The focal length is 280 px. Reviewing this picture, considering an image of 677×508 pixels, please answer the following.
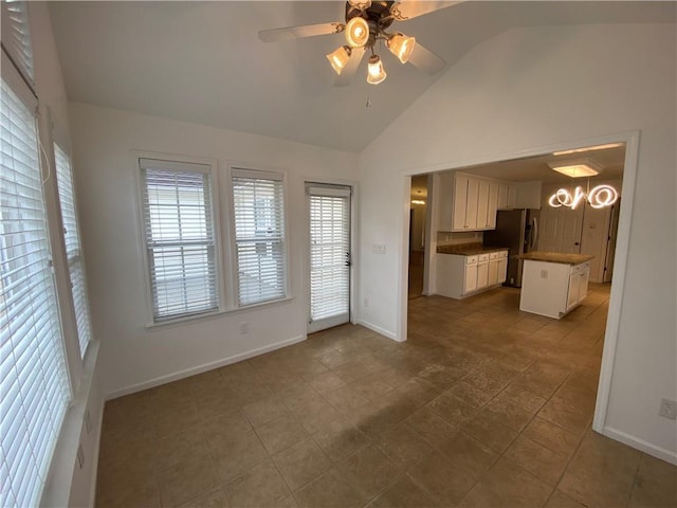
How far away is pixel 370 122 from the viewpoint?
3.31 metres

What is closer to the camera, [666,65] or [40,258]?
[40,258]

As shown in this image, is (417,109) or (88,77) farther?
(417,109)

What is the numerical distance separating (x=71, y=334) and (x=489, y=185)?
690 cm

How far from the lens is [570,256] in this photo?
4.80 metres

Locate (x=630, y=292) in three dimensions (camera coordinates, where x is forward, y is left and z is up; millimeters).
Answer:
(1919, -1996, -264)

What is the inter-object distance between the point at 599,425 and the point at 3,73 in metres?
3.80

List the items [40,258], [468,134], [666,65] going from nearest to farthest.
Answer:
[40,258] < [666,65] < [468,134]

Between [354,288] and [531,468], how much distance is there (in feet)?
8.86

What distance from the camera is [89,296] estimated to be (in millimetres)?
2322

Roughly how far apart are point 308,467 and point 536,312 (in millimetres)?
4474

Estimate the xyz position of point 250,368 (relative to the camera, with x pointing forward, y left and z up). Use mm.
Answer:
(3006, 944, -1227)

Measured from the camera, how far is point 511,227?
6383 mm

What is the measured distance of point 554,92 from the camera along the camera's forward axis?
2.16 metres

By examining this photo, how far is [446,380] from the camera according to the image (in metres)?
2.79

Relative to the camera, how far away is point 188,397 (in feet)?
8.34

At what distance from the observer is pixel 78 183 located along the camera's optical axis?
2219 millimetres

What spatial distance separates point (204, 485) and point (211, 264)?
182cm

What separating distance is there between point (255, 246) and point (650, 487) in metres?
3.50

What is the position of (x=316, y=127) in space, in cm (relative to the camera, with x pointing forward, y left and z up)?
(315, 24, 142)

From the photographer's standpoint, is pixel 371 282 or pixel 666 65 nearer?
pixel 666 65

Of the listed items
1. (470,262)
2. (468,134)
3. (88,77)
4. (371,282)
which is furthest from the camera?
(470,262)

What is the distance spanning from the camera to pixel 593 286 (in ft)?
21.1
